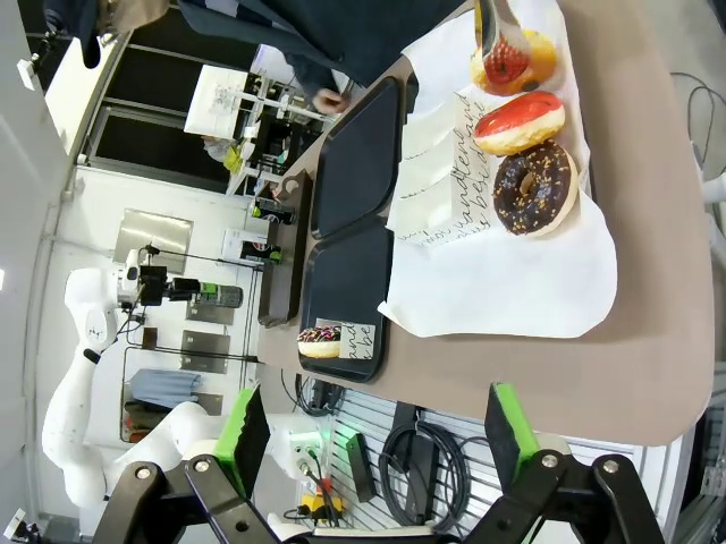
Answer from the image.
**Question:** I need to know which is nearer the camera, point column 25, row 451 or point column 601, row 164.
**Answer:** Point column 601, row 164.

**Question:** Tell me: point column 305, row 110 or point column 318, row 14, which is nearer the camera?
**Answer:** Point column 318, row 14.

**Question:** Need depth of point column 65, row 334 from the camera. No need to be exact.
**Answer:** 2.7 m.

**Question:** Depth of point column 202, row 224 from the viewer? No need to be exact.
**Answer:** 3.4 m.

